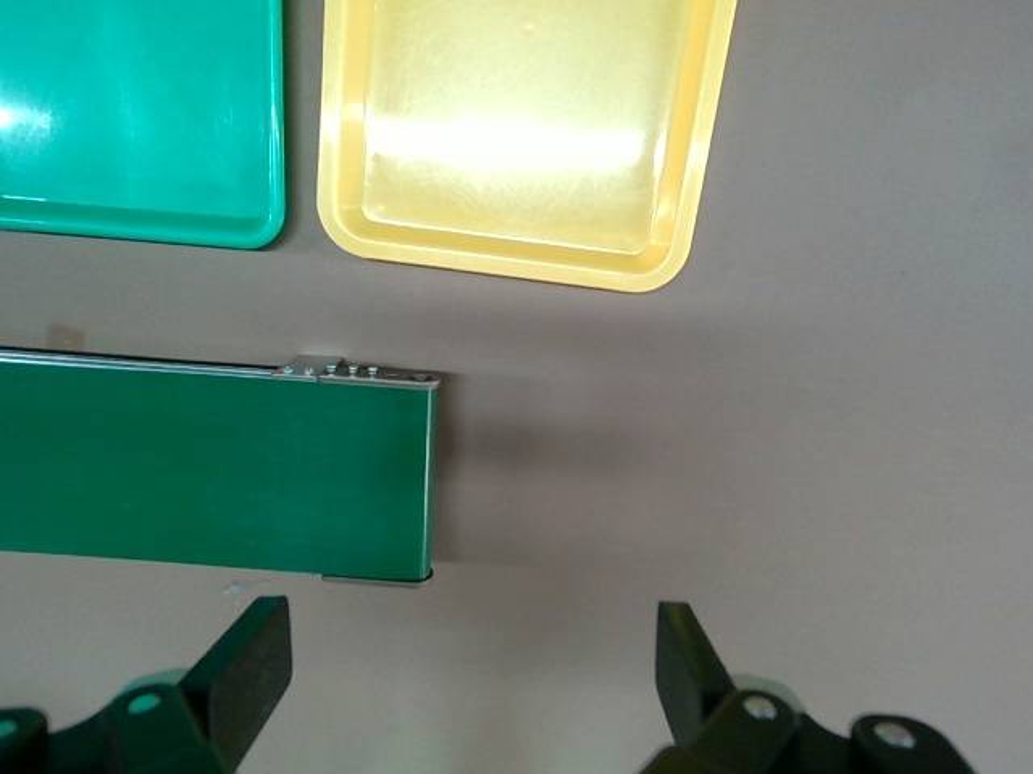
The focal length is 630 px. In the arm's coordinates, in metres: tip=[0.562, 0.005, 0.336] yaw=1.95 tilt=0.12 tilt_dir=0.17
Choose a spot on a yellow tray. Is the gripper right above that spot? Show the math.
Yellow tray: pixel (510, 137)
Where the gripper would land: (513, 365)
Offset right in the picture ≈ 0.001 m
Offset up in the picture ≈ 0.169 m
Picture right, in the arm's axes = (cos(yaw), sin(yaw)) = (cos(1.95), sin(1.95)) = (-0.370, 0.929)
Picture up, in the arm's axes = (-sin(yaw), cos(yaw)) = (-0.929, -0.370)
Move = offset right × picture right + offset up × picture up = 0.001 × (-0.370, 0.929) + 0.169 × (-0.929, -0.370) = (-0.157, -0.062) m
New position = tip + move = (0.562, 0.005) + (-0.157, -0.062) = (0.405, -0.057) m
Length of the move = √((-0.157)² + (-0.062)²) = 0.169 m
Lined up (within 0.02 m)? 0.169 ≥ 0.02, so no
